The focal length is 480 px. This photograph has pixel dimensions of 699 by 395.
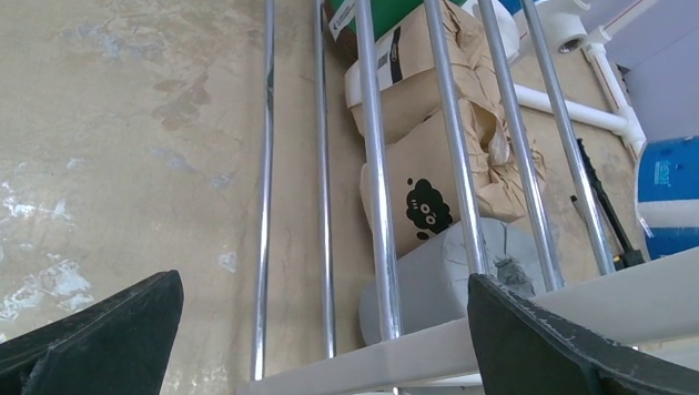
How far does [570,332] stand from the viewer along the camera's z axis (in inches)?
3.69

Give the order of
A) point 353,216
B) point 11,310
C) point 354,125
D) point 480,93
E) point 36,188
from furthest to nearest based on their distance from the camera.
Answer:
1. point 354,125
2. point 353,216
3. point 480,93
4. point 36,188
5. point 11,310

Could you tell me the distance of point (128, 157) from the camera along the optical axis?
0.369m

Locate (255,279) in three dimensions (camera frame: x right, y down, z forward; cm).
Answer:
(-7.5, 6.5, 38.1)

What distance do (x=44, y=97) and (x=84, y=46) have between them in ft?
0.197

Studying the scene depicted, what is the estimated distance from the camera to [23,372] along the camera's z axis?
0.248 ft

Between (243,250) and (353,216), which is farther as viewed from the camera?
(353,216)

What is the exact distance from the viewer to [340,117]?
507mm

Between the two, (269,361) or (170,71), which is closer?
(269,361)

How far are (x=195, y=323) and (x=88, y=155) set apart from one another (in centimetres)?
14.8

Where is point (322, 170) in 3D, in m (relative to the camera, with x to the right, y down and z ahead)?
(-0.026, -0.026, 0.460)

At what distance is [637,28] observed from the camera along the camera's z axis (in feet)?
2.969

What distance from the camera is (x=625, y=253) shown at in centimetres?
66.0

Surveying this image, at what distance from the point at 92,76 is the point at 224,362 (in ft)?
0.814

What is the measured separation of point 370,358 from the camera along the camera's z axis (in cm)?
20.1

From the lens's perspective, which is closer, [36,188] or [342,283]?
[36,188]

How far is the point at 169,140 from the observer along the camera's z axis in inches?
15.47

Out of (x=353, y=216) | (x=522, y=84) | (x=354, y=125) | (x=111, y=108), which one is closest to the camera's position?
(x=111, y=108)

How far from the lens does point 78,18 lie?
39.5cm

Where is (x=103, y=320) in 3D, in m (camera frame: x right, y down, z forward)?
(-0.052, 0.026, 0.101)

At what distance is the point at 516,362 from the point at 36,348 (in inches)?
3.77

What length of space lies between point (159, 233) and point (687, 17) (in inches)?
39.29

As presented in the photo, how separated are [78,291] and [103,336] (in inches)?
9.93
